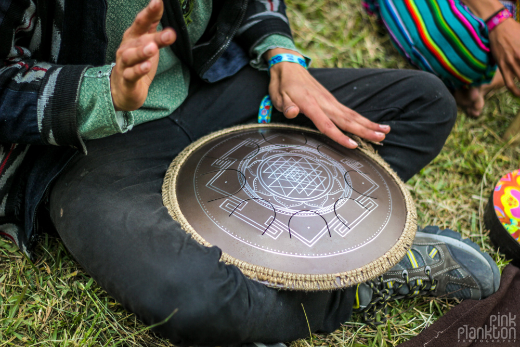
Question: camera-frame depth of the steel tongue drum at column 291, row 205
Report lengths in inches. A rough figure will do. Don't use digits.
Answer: twenty inches

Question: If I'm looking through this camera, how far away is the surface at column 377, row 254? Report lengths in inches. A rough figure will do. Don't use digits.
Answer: twenty inches

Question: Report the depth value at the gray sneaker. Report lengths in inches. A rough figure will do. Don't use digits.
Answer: twenty-five inches

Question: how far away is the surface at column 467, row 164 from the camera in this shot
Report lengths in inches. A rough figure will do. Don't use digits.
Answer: thirty-six inches

